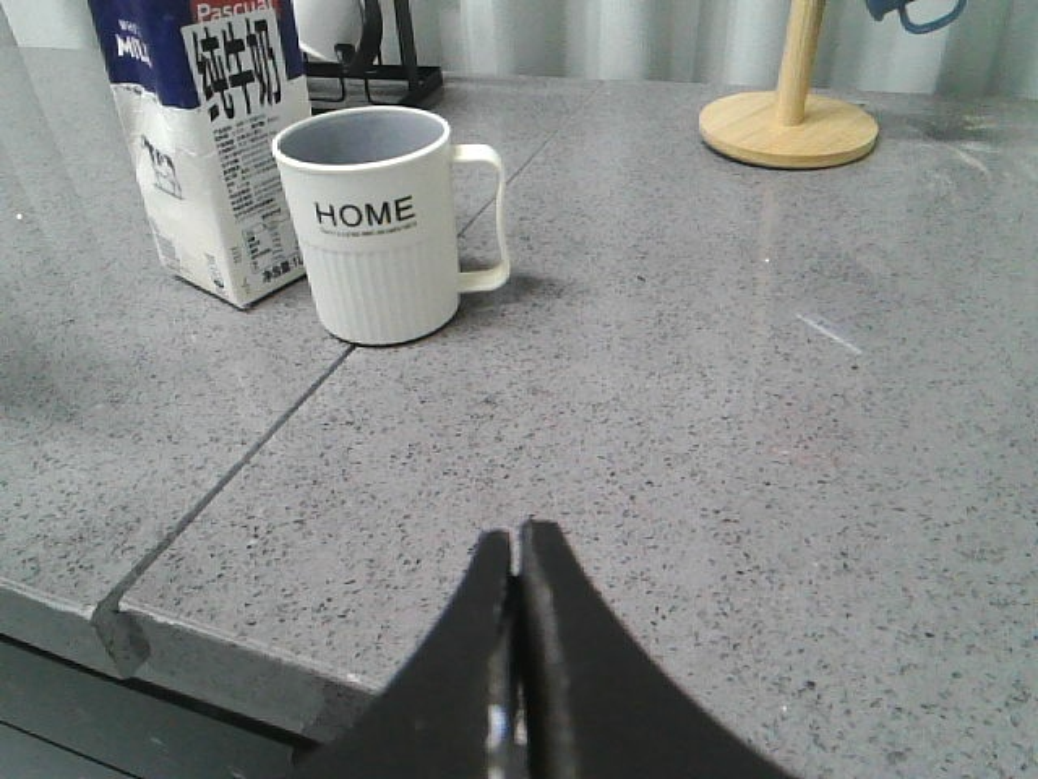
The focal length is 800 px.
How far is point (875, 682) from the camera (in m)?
0.24
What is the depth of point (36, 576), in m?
0.29
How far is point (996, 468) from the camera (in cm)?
31.3
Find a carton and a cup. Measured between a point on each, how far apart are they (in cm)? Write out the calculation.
Carton: at (206, 80), depth ≈ 37.3 cm
Cup: at (365, 171), depth ≈ 34.5 cm
Offset in the image plane ≈ 9.2 cm
Depth offset = 37.3 − 34.5 = 2.8 cm
Total distance = √(offset in the image plane² + depth offset²) = √(9.2² + 2.8²) = 9.6 cm
